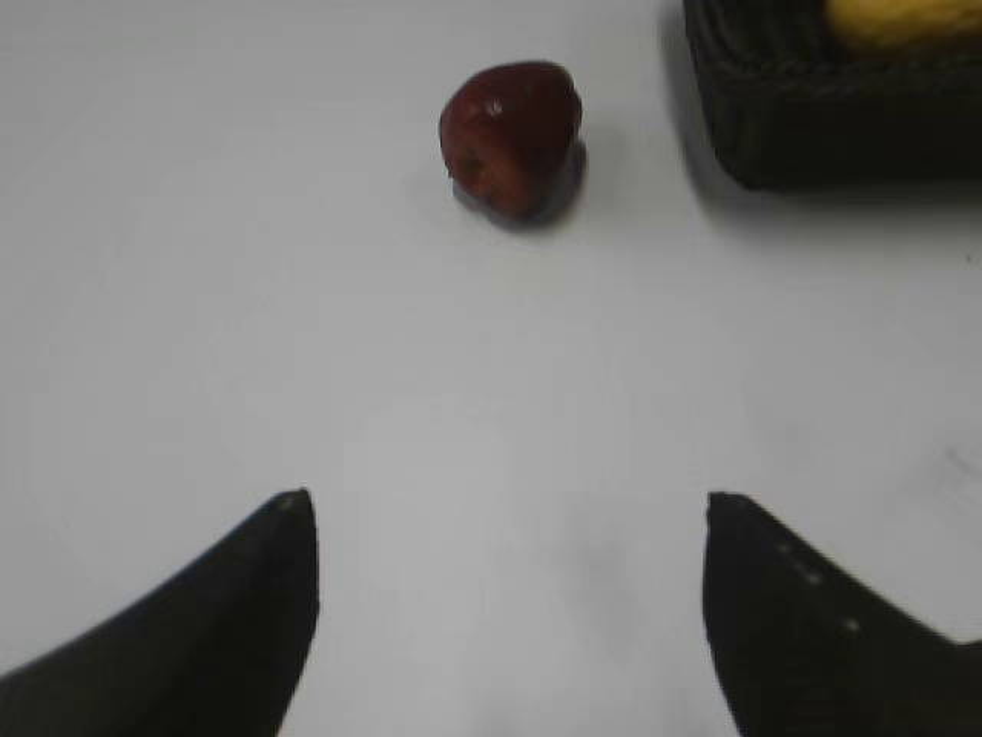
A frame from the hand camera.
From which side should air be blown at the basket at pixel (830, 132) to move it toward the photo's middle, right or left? Right
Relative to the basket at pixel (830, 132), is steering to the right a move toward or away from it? Toward
